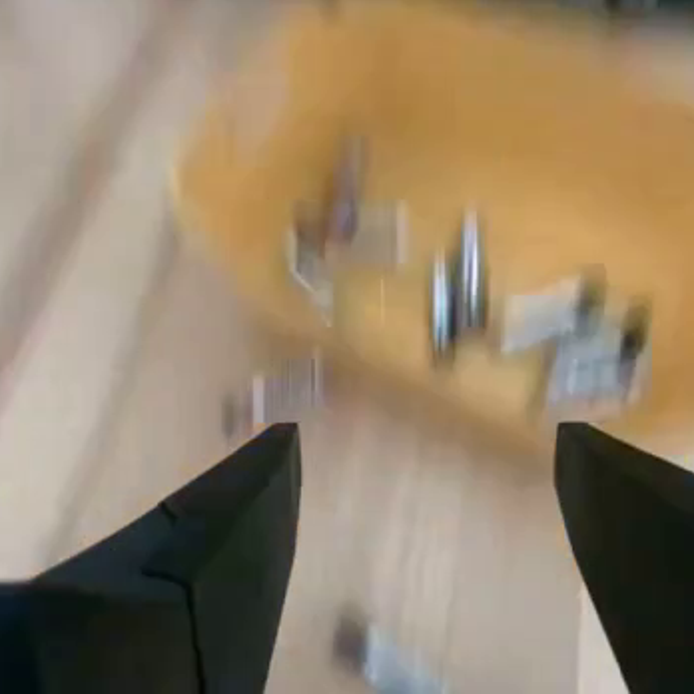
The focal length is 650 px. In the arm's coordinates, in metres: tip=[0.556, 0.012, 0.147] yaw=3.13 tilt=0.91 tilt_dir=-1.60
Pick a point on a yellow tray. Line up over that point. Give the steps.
Yellow tray: at (625, 178)
Going straight down, the gripper lands at: (391, 597)
Error right in the image ≈ 0.103 m
Error up in the image ≈ 0.168 m
Image right, in the arm's axes = (cos(yaw), sin(yaw)) = (cos(3.13), sin(3.13)) = (-1.000, 0.012)
Image up, in the arm's axes = (-sin(yaw), cos(yaw)) = (-0.012, -1.000)
Move = error right × image right + error up × image up = 0.103 × (-1.000, 0.012) + 0.168 × (-0.012, -1.000) = (-0.105, -0.167) m
New position = tip + move = (0.556, 0.012) + (-0.105, -0.167) = (0.451, -0.155) m
Length of the move = √((-0.105)² + (-0.167)²) = 0.197 m
Lined up before the move (within 0.02 m)? 0.197 ≥ 0.02, so no
